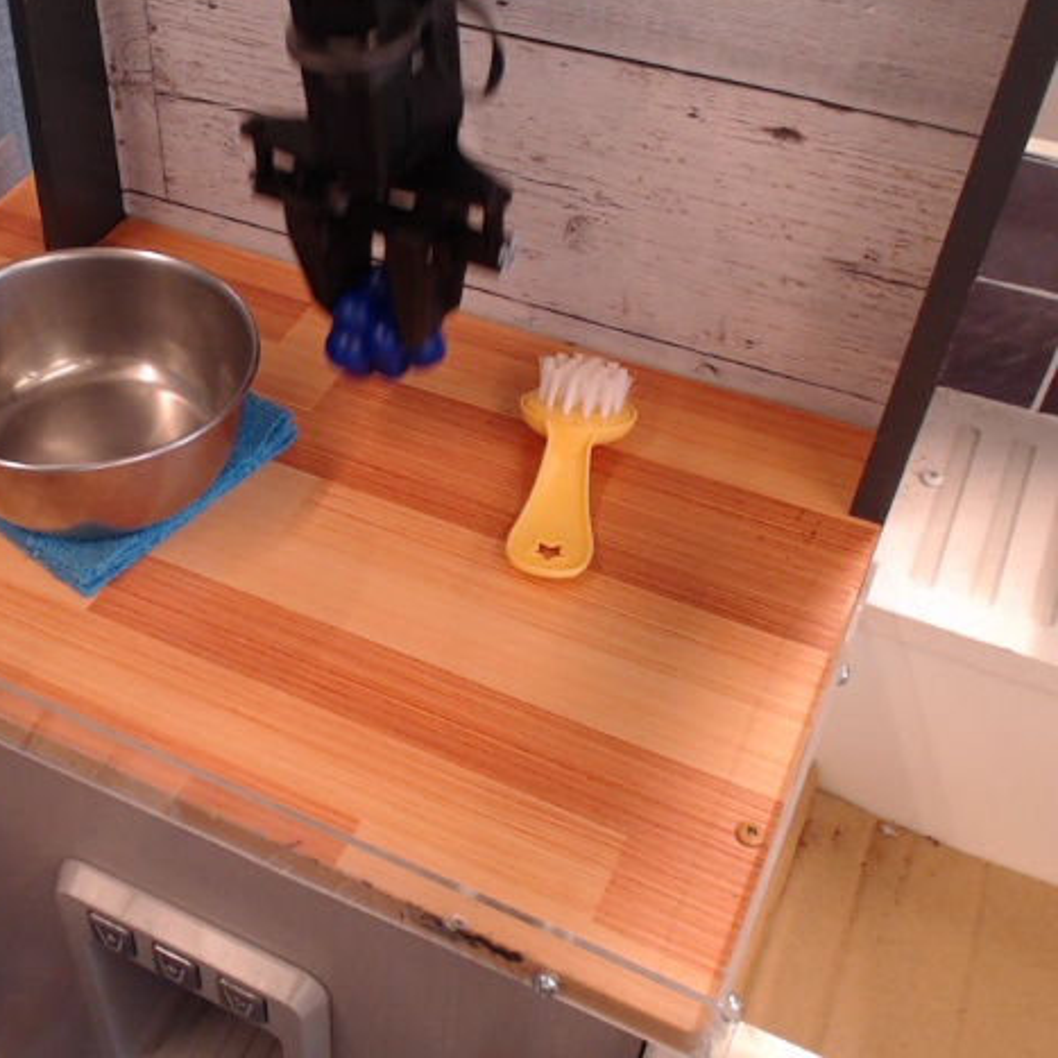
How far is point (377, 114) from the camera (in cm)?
41.3
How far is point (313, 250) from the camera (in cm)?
46.9
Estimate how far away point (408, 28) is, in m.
0.403
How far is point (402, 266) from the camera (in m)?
0.445
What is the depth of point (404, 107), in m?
0.422
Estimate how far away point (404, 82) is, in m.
0.417
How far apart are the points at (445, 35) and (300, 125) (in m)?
0.060
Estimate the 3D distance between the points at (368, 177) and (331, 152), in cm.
1.5
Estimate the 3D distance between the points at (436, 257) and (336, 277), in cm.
5.4
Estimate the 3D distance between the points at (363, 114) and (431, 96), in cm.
3.0
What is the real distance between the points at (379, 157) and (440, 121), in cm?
3.1
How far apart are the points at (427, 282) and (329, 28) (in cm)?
8.6
